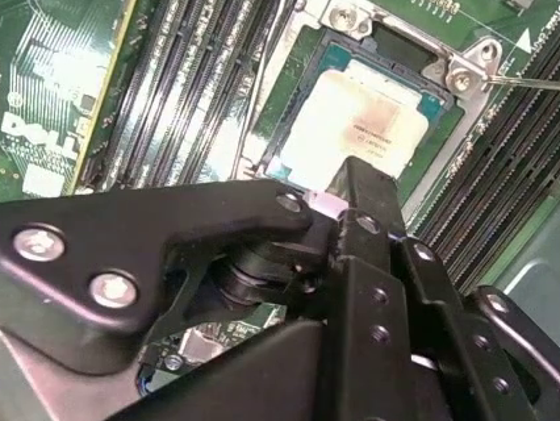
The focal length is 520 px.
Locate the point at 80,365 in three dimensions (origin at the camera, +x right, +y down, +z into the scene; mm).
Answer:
(-26, 20, 69)

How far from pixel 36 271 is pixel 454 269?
0.602 feet

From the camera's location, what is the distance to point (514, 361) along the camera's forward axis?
106mm

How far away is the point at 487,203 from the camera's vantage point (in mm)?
201

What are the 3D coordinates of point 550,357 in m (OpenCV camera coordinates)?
(0.057, 0.031, 0.105)

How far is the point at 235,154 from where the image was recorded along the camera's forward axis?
19.6cm

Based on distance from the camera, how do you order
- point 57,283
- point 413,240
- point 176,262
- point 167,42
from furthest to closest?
point 167,42 → point 413,240 → point 176,262 → point 57,283

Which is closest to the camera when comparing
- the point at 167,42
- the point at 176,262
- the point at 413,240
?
the point at 176,262

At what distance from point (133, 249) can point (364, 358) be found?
0.125 feet

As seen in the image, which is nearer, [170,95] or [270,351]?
[270,351]

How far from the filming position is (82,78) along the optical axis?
186 mm

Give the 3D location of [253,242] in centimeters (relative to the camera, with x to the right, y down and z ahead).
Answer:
(-0.5, 0.7, 10.7)

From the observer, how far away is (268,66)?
180 mm

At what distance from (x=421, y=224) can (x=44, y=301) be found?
0.17 m

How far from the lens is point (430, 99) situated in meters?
0.18

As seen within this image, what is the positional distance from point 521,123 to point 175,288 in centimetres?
14.8

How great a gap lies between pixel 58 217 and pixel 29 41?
0.414ft

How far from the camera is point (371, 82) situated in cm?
17.6

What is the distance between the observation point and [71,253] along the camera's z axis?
0.07 metres

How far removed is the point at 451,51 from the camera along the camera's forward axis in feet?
0.57

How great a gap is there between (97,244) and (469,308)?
0.08 m

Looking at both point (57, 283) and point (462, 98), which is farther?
point (462, 98)

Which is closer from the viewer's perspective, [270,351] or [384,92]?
[270,351]
